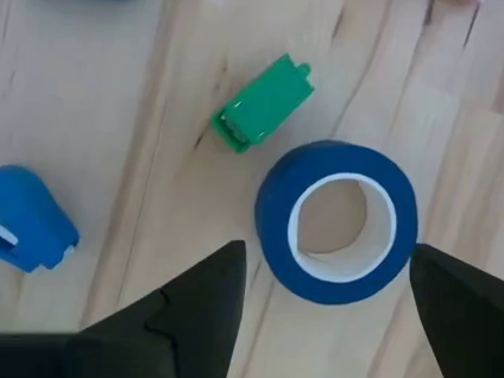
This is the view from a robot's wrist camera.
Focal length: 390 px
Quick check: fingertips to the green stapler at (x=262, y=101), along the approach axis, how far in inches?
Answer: 1.4
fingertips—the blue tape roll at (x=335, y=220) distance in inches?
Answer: 2.2
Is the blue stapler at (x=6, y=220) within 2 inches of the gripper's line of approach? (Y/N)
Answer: N
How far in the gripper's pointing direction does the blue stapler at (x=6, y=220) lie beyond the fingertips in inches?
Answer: 0.7
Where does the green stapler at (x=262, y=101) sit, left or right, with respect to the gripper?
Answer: left
